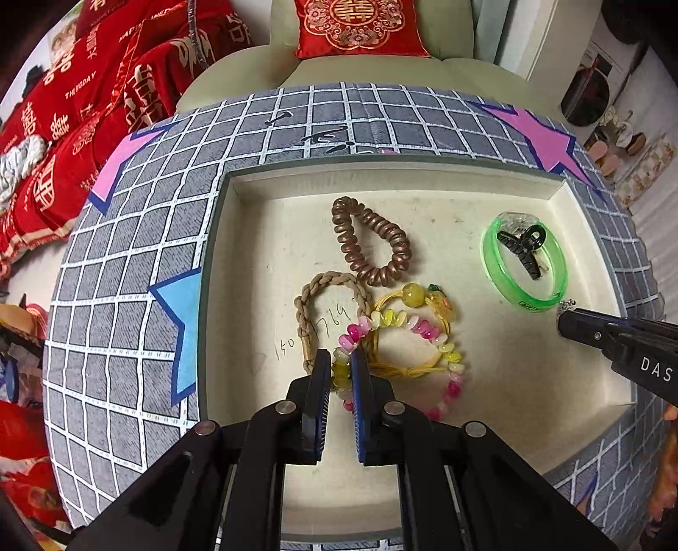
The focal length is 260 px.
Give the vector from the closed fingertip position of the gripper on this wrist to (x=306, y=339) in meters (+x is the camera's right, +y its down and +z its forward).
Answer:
(-0.019, -0.008, 0.007)

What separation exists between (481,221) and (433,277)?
0.225 feet

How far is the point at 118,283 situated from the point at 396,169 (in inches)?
9.30

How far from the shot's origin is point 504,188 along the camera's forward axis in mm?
179

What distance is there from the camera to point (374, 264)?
0.519ft

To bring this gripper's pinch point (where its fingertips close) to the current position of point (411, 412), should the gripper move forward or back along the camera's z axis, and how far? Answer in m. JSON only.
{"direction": "back", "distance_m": 0.056}

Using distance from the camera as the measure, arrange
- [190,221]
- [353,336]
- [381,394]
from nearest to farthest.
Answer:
1. [381,394]
2. [353,336]
3. [190,221]

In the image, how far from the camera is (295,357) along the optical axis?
0.138m

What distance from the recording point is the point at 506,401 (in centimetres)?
12.6

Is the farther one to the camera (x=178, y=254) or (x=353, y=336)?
(x=178, y=254)

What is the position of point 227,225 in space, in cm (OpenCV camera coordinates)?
(-7.2, -4.0, 15.0)

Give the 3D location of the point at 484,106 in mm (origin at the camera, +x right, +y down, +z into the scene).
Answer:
(196, -251, 253)

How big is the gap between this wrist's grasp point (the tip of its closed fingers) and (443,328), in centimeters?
6.0

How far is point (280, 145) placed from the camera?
206 millimetres

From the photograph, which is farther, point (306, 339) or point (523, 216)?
point (523, 216)

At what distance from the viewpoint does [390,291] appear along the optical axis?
151mm

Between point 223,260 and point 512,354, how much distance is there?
18.7 cm

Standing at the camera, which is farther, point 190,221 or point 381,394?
point 190,221

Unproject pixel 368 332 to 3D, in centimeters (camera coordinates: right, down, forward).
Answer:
(1.3, 2.2, 13.5)

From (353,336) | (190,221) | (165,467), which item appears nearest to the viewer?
(165,467)

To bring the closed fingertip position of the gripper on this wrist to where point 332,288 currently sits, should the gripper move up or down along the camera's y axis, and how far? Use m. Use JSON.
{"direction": "up", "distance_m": 0.035}

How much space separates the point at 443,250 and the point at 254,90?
52.5cm

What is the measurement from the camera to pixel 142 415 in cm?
12.3

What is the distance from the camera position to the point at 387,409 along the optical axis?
76mm

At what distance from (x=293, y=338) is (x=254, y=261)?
56 mm

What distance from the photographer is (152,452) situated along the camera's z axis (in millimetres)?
114

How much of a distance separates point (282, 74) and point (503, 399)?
28.71 inches
